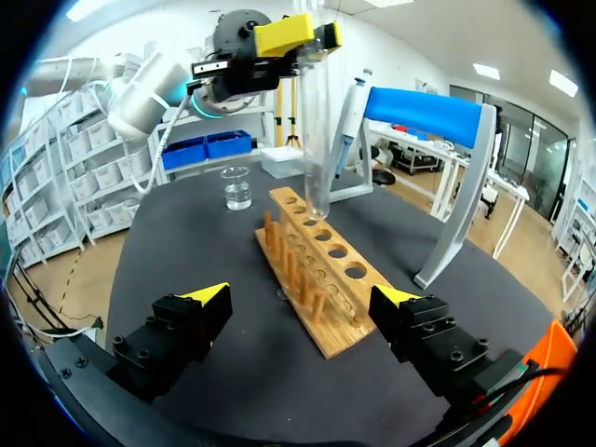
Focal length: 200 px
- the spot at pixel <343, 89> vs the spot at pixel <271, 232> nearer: the spot at pixel <271, 232>
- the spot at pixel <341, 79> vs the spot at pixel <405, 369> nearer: the spot at pixel <405, 369>
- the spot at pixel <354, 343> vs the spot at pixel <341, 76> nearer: the spot at pixel <354, 343>
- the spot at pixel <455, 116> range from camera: 18cm
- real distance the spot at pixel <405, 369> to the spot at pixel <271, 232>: 25cm
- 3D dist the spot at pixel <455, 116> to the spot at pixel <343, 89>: 284cm
